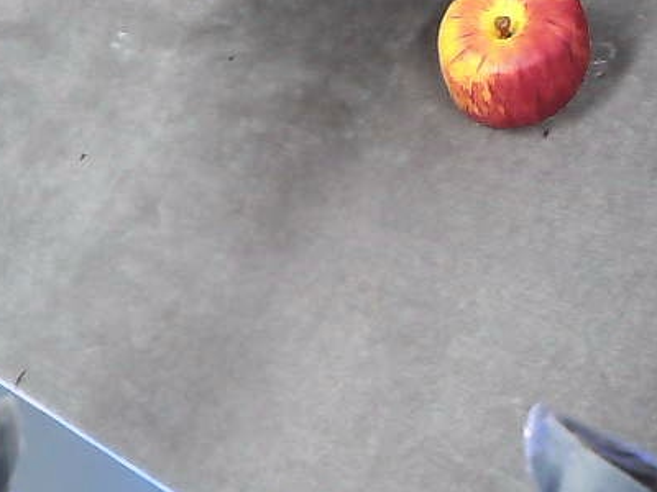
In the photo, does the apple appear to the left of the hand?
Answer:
No.
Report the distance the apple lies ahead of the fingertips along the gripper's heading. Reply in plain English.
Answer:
248 millimetres or so.
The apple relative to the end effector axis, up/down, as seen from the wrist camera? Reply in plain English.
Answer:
57 millimetres up.
